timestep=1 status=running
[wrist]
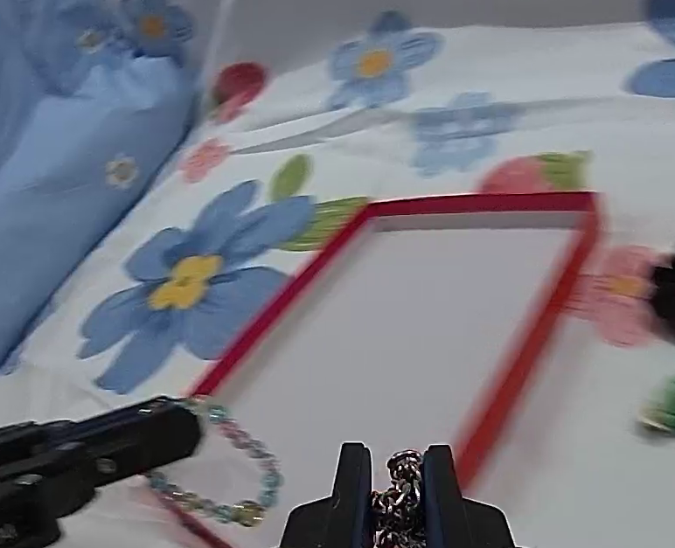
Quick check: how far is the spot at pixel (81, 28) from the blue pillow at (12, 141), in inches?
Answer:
Just about 9.1 inches.
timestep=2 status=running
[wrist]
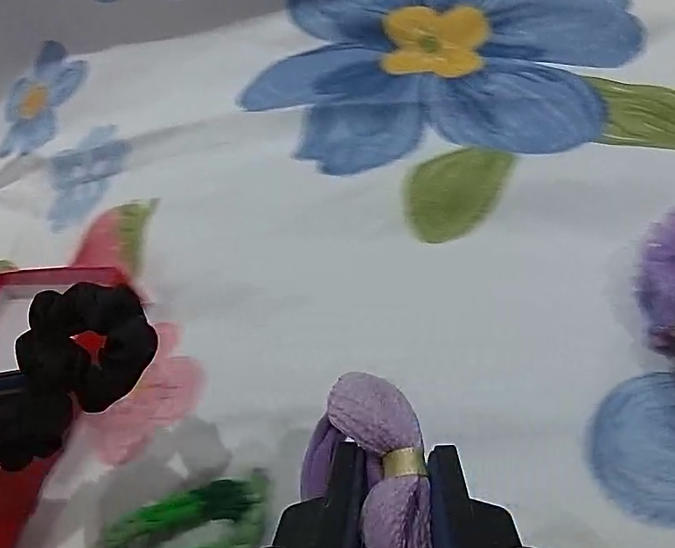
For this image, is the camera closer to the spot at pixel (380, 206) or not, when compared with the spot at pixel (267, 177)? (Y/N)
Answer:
Y
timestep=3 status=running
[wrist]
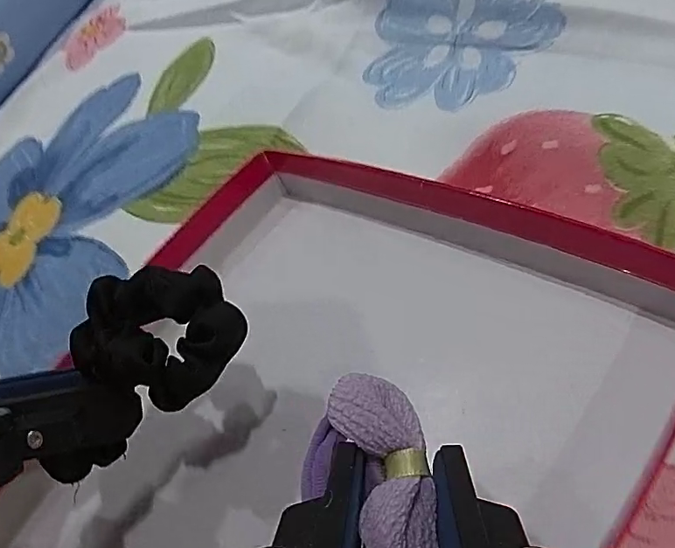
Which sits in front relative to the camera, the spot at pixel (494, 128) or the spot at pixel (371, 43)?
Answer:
Going with the spot at pixel (494, 128).
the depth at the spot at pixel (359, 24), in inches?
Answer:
Around 12.0 inches.
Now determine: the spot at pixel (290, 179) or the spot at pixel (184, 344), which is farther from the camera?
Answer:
It would be the spot at pixel (290, 179).
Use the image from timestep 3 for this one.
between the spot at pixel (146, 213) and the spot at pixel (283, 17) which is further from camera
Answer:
I'd go with the spot at pixel (283, 17).
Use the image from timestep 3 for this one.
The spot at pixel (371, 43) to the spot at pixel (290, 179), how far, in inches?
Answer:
Around 4.3 inches, point to point.
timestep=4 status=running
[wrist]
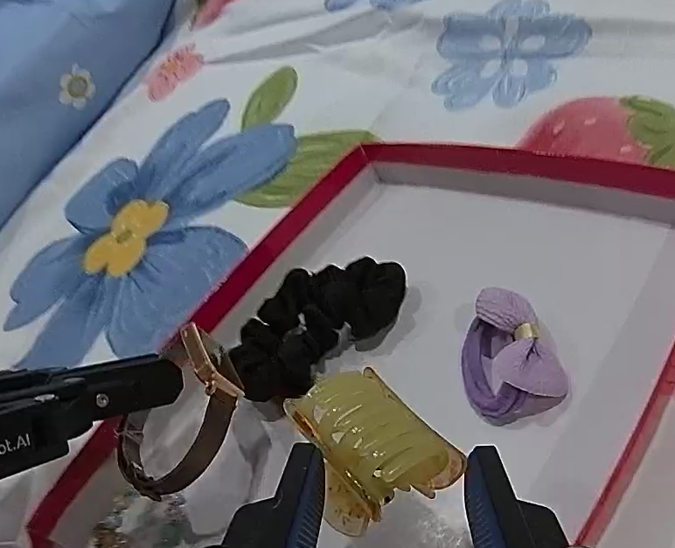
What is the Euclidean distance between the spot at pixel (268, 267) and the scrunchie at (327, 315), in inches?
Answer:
Straight line: 2.6 inches.
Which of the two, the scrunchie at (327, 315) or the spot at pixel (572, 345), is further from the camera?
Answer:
the scrunchie at (327, 315)
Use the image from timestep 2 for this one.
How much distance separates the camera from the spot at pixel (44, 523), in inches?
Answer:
I'd say 8.8 inches.
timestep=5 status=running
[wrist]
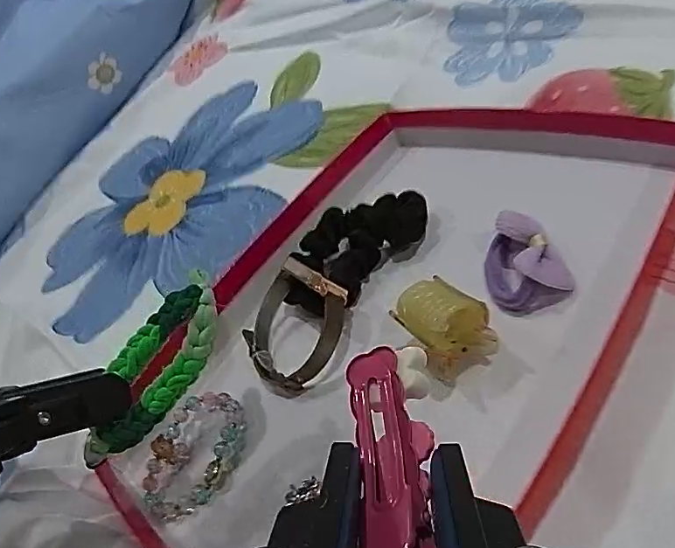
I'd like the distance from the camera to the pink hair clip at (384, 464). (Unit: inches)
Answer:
It's roughly 4.6 inches from the lens.
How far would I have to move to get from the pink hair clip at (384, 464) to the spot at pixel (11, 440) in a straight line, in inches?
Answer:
Best guess: 4.7 inches.
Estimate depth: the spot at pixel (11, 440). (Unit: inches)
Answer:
Around 5.6 inches.
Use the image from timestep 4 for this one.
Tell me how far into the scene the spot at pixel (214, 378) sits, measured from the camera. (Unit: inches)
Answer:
It's 7.4 inches away.
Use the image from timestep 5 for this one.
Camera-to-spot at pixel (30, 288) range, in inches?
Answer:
18.0 inches.
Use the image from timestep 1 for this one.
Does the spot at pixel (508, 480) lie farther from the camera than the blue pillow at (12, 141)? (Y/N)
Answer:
N
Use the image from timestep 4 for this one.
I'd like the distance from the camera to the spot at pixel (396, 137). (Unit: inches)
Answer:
The depth is 13.2 inches.
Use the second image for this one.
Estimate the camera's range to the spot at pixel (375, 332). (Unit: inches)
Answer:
About 9.0 inches.
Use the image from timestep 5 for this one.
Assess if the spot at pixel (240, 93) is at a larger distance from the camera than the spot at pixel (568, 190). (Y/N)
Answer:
Y
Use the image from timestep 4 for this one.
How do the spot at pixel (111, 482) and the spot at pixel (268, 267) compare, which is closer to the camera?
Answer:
That's the spot at pixel (111, 482).
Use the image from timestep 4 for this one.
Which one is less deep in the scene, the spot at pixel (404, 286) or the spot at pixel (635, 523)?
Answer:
It looks like the spot at pixel (635, 523) is nearer.
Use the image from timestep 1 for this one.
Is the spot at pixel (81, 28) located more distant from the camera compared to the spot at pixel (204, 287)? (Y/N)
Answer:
Y
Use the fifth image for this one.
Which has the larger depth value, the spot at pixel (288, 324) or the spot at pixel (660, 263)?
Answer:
I think the spot at pixel (288, 324).
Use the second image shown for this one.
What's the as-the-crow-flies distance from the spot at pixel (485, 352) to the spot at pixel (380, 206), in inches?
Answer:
About 4.0 inches apart.
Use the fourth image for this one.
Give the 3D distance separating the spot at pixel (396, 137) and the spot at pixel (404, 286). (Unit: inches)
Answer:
Close to 5.1 inches.
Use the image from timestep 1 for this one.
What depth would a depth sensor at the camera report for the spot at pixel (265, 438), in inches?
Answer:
It's roughly 12.9 inches from the lens.
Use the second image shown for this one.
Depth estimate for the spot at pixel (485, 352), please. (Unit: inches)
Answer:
The camera is 8.1 inches from the spot at pixel (485, 352).
